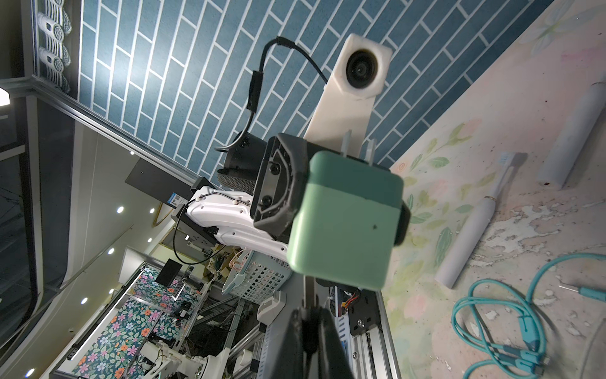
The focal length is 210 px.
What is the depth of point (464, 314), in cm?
27.8
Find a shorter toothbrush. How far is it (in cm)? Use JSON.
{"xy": [453, 263], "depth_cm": 31.5}
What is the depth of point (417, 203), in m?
0.449
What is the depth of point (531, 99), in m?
0.350
